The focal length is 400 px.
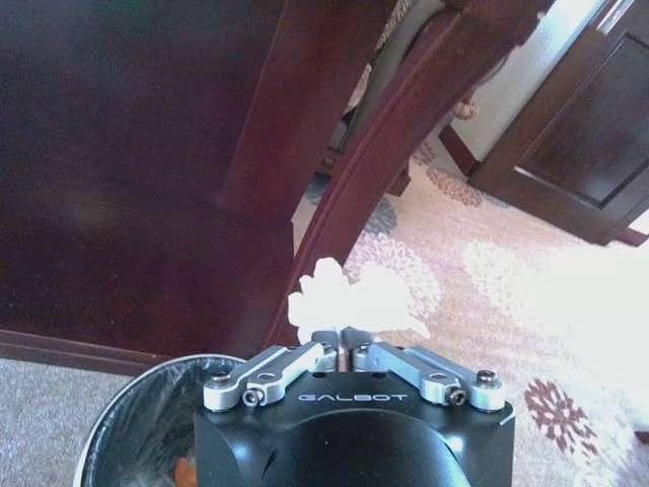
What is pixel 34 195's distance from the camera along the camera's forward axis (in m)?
0.707

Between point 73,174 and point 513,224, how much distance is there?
169.8 centimetres

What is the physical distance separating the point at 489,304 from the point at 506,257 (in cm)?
38.2

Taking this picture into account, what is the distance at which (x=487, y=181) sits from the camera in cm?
190.8

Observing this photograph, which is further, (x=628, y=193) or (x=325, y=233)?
(x=628, y=193)

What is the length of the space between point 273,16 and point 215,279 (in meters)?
0.490

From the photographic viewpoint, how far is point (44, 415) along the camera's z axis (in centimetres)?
56.7

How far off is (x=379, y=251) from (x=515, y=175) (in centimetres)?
106.5

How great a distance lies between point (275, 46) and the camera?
71.1 cm

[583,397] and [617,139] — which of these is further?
[617,139]

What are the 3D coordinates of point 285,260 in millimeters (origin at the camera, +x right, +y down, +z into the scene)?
(-81, 33, 899)

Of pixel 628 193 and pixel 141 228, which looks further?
pixel 628 193

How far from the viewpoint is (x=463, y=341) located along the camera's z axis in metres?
1.049

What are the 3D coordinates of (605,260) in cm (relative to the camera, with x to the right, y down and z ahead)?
(141.6, 7.2, 195.0)

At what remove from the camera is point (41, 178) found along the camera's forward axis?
0.733m

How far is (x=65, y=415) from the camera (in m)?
0.577

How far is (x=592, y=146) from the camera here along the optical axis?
175.3 centimetres
